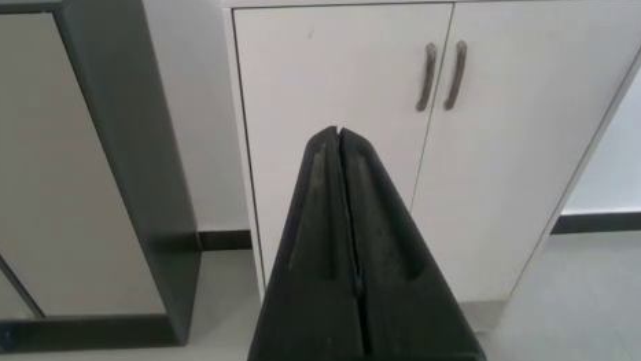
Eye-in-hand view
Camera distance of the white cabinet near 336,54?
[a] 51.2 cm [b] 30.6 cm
[a] 51.2 cm

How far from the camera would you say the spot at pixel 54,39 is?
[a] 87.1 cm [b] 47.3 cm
[b] 47.3 cm

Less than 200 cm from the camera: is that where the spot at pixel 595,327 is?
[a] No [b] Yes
[b] Yes

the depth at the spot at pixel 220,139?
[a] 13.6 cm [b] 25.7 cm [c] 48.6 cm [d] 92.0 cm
[d] 92.0 cm

